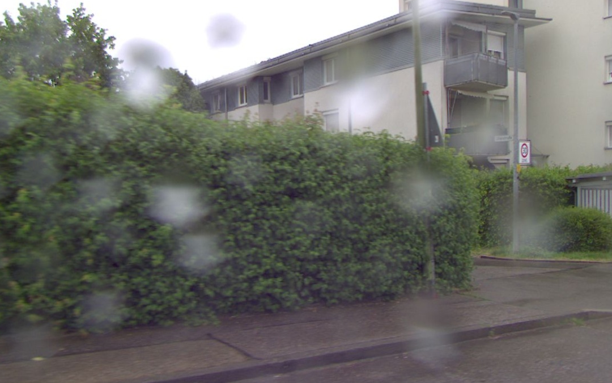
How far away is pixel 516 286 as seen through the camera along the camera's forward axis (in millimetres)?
9566

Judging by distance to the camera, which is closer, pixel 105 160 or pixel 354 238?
pixel 105 160

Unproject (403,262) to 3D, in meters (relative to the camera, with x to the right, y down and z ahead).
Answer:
(1.36, 0.98, 8.04)

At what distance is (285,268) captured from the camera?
6.67 m

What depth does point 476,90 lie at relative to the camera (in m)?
23.9

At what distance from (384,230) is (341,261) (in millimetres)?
801

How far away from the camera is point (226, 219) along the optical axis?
20.6 feet

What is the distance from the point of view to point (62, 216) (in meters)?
5.17

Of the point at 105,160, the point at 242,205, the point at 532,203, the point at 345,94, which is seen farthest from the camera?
the point at 345,94

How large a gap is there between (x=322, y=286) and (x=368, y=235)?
0.90 meters

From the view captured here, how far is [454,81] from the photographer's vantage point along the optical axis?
2324cm

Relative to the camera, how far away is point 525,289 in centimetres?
937

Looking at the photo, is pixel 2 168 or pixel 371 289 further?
pixel 371 289

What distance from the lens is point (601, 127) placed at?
25.6m

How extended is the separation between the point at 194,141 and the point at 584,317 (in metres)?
5.51

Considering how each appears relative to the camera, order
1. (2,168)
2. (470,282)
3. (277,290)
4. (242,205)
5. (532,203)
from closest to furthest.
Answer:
(2,168) → (242,205) → (277,290) → (470,282) → (532,203)

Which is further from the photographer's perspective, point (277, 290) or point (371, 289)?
point (371, 289)

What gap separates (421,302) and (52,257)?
5077 millimetres

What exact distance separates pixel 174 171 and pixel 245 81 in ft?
97.0

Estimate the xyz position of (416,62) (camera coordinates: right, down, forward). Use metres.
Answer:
(1.55, -1.77, 8.15)

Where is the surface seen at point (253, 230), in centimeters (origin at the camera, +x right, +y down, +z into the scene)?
(-63, 44, 652)

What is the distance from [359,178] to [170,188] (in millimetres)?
2597

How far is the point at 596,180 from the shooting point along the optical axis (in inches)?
693
